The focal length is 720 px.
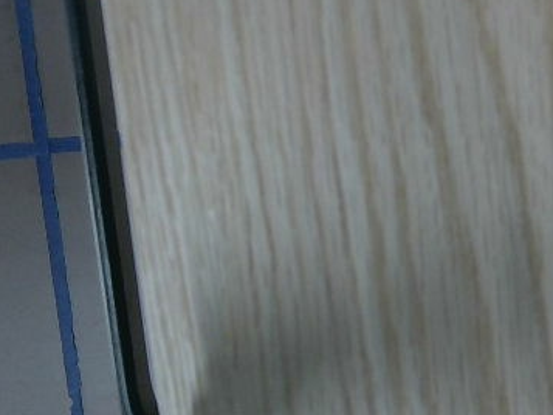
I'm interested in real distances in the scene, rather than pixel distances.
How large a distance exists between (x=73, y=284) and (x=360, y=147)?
1.245ft

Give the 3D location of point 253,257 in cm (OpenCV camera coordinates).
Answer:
(-0.5, 1.1, 15.8)

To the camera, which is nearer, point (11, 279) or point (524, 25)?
point (524, 25)

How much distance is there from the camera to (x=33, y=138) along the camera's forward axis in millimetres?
483

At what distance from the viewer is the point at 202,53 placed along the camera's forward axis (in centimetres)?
15.4

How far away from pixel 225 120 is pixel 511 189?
0.205 feet

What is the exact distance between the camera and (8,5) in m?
0.470

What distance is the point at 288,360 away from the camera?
0.160 meters

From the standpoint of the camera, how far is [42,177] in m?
0.486

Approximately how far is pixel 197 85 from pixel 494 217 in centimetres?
6.9

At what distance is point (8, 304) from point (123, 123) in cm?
37.9

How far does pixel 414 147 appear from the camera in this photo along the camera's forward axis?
0.489ft

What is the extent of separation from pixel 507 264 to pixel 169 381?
79 millimetres

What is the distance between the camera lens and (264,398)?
6.41 inches

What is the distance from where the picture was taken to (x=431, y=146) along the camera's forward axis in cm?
14.8

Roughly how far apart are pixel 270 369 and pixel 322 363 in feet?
0.039

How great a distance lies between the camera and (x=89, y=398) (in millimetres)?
508

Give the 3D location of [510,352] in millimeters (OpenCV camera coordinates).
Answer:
(50, 31, 152)

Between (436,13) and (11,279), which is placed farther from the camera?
(11,279)

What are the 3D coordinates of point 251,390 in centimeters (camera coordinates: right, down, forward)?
(-0.5, 4.1, 16.3)

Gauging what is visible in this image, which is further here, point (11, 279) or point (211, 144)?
point (11, 279)
